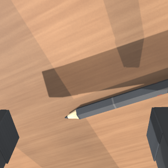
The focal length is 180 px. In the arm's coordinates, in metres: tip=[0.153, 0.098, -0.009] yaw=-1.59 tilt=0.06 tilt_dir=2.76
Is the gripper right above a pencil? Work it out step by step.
Pencil: at (167, 85)
Going straight down, the gripper lands at: (85, 88)
Error right in the picture ≈ 0.054 m
Error up in the picture ≈ 0.008 m
Picture right, in the arm's axes = (cos(yaw), sin(yaw)) = (cos(-1.59), sin(-1.59)) = (-0.019, -1.000)
Picture up, in the arm's axes = (-sin(yaw), cos(yaw)) = (1.000, -0.019)
Move = error right × picture right + error up × picture up = 0.054 × (-0.019, -1.000) + 0.008 × (1.000, -0.019) = (0.007, -0.054) m
New position = tip + move = (0.153, 0.098) + (0.007, -0.054) = (0.160, 0.044) m
Distance to move = √(0.007² + (-0.054)²) = 0.054 m
Lined up (within 0.02 m)? 0.054 ≥ 0.02, so no
